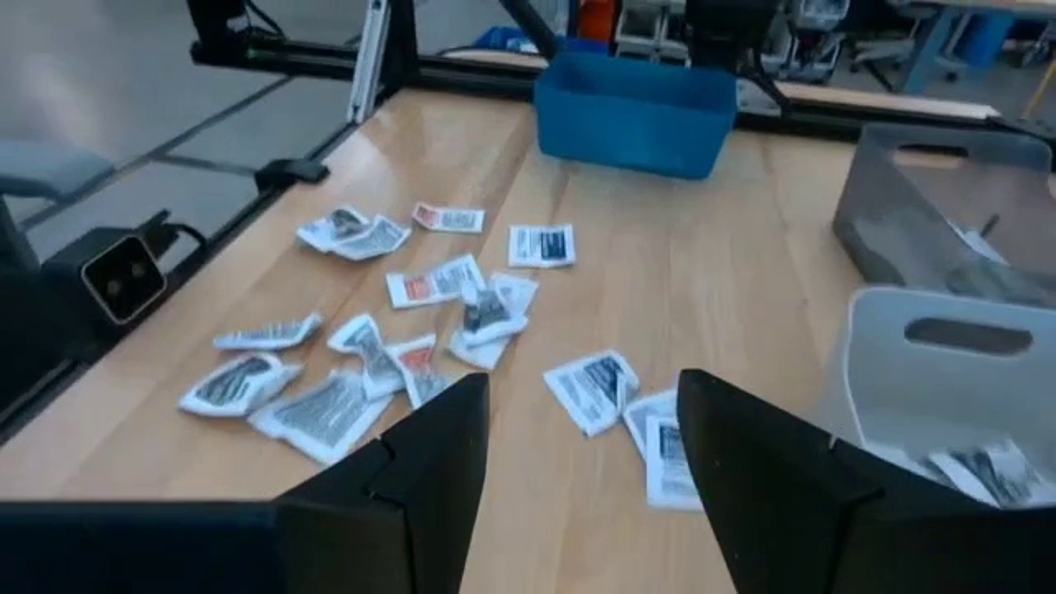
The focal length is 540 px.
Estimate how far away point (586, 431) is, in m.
0.284
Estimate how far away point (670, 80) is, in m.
0.551
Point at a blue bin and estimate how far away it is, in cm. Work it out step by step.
Position in the image: (632, 114)
Opposite edges: (534, 102), (731, 128)
Size in pixels = √((731 - 534)² + (128 - 102)²) = 199 px
True size ≈ 17.5 cm
Distance from the camera = focal length · true size / size in pixels = 540 · 17.5 / 199 = 47.5 cm
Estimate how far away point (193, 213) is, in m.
1.750
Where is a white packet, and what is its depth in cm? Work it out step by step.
Position in the image: (434, 287)
Opposite edges: (390, 293), (479, 272)
Size in pixels = √((479 - 390)² + (293 - 272)²) = 91 px
True size ≈ 6.2 cm
Distance from the camera = focal length · true size / size in pixels = 540 · 6.2 / 91 = 36.8 cm
